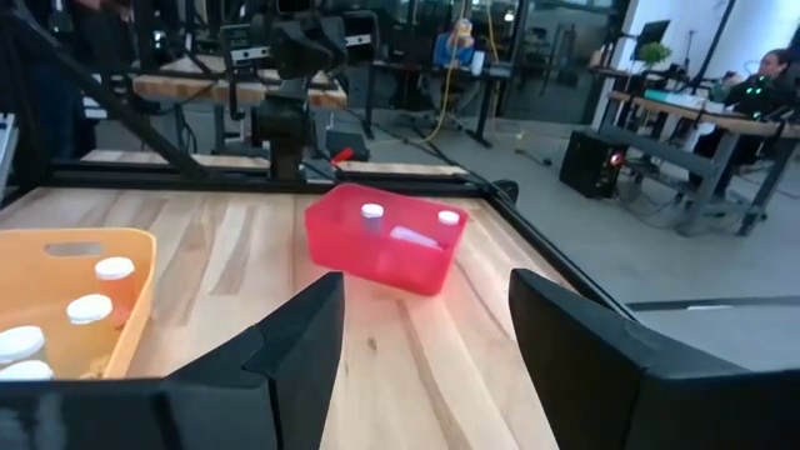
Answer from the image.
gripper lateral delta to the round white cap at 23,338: Left: 25.4 cm.
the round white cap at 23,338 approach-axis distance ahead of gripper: 12.3 cm.
